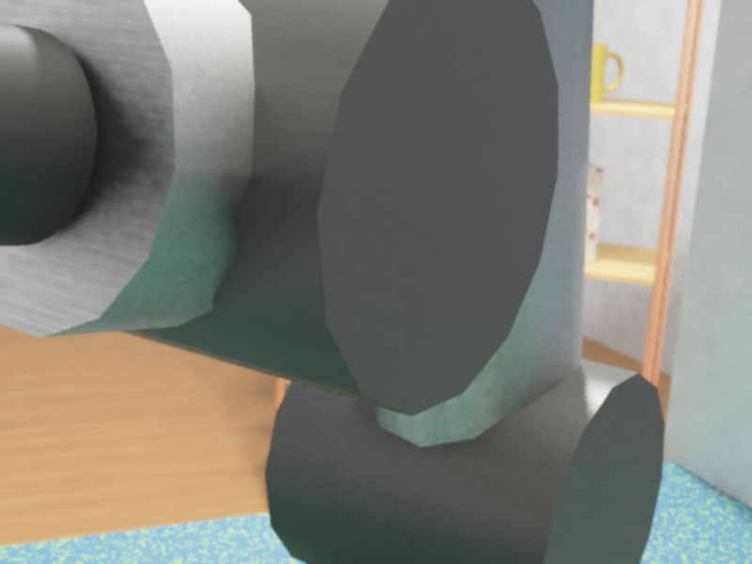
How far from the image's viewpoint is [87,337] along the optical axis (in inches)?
128.95

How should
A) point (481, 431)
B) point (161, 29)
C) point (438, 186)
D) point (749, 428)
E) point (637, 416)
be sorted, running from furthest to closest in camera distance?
1. point (749, 428)
2. point (637, 416)
3. point (481, 431)
4. point (438, 186)
5. point (161, 29)

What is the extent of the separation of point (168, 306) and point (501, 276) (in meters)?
0.088

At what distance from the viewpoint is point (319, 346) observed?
23.5 centimetres

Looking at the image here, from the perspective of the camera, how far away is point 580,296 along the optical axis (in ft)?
1.281

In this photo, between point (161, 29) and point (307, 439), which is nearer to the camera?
point (161, 29)

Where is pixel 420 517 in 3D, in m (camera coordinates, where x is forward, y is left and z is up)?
(0.384, -0.015, -0.077)

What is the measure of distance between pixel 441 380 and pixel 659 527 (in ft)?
1.402

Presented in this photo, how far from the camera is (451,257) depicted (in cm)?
26.2

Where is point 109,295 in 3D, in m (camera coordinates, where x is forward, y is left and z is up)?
(0.220, 0.050, -0.003)

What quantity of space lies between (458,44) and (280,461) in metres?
0.209

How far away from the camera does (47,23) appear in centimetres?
22.8

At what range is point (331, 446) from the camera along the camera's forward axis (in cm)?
40.4

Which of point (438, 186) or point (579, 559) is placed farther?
point (579, 559)

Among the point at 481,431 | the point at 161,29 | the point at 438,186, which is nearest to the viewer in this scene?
the point at 161,29

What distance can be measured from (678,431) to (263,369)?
21.04 inches

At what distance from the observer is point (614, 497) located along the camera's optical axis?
40.3 cm

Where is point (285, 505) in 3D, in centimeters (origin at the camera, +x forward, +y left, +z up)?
(41.9, 3.3, -8.0)

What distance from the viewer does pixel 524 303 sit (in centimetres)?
36.7

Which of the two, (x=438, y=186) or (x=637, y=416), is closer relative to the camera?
(x=438, y=186)

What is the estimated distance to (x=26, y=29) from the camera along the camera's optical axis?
21.7 centimetres

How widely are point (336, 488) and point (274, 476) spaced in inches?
1.07

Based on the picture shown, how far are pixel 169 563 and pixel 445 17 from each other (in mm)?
405
